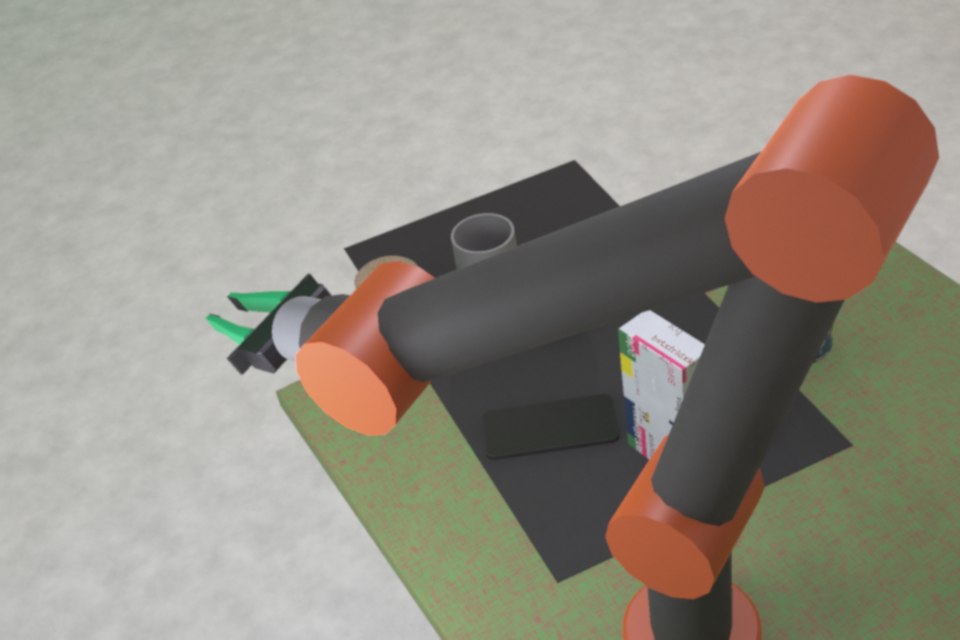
Question: The surface at (850,302) — depth? A rough figure will do. Reply in plain English.
Answer: Estimated at 1.5 m.

Question: Which one is deeper in the image, the surface at (280,481) or the surface at (888,557)? Reply in plain English.
Answer: Farther: the surface at (280,481)

Question: Estimate the camera's range to the surface at (619,544). A rough figure will do. Reply in plain English.
Answer: 1.0 m, roughly.

Question: Give the 3D distance separating the surface at (888,557) and the surface at (619,544). A rough figure will do. Reply in plain English.
Answer: My estimate is 0.3 m.

Question: From this vantage point, how far off is the surface at (464,243)? A rough figure will do. Reply in plain English.
Answer: The camera is 1.6 m from the surface at (464,243).

Question: How far is the surface at (247,166) from where the picture was taken? A rough figure will do. Reply in plain English.
Answer: The depth is 3.2 m.

Question: Give the depth of the surface at (808,221) relative to the camera. A rough figure will do. Reply in plain English.
Answer: Roughly 0.7 m from the viewpoint.

